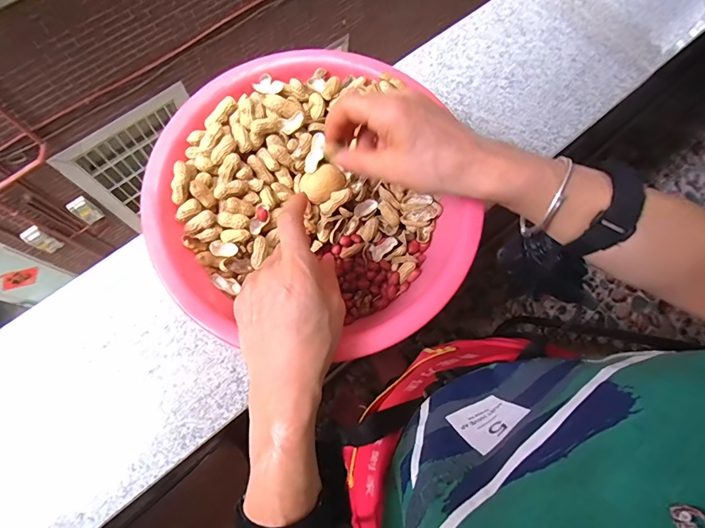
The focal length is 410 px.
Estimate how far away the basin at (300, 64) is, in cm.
36.6
